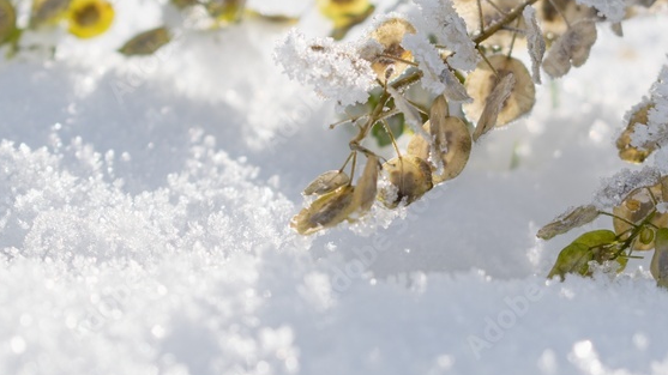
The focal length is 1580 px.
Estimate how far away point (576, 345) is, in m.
0.27
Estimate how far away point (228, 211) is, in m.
0.32
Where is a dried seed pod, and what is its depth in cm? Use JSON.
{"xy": [498, 94], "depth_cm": 30.4}
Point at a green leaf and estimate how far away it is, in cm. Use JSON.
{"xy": [588, 254], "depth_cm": 29.2}
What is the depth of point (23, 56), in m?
0.38
